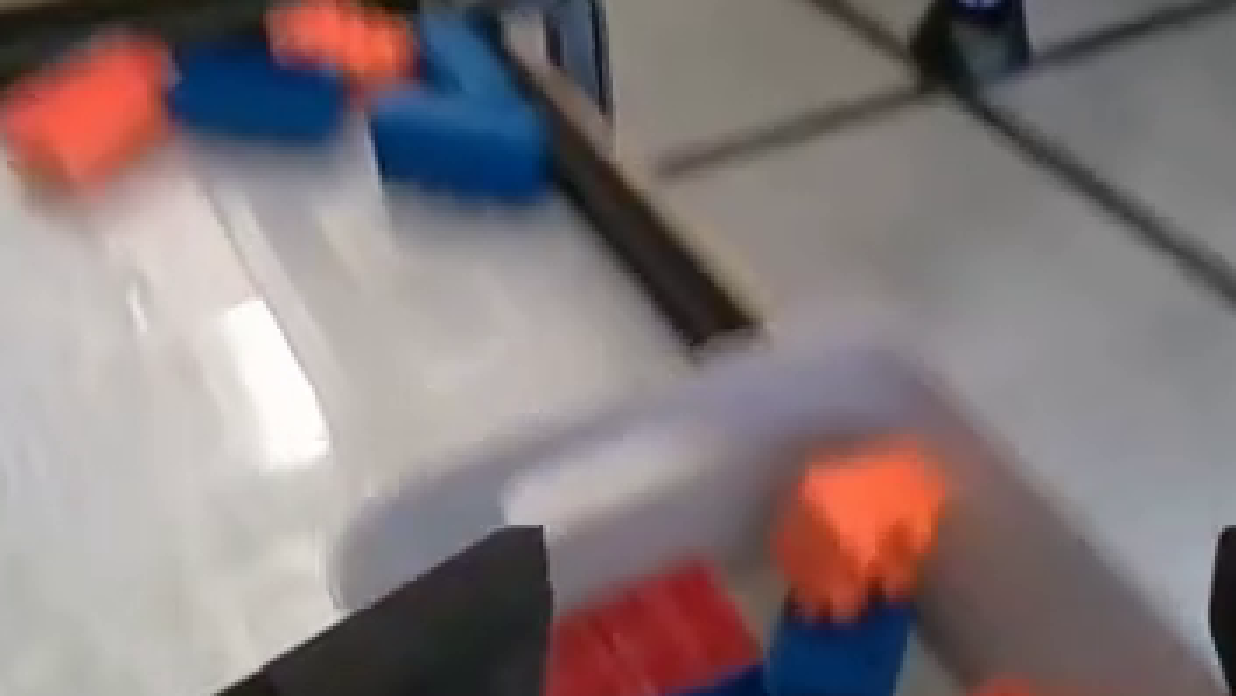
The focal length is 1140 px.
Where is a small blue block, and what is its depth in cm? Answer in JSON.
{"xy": [838, 659], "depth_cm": 27.1}
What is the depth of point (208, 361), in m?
0.375
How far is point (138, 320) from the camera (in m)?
0.388
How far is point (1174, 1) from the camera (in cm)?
251.3
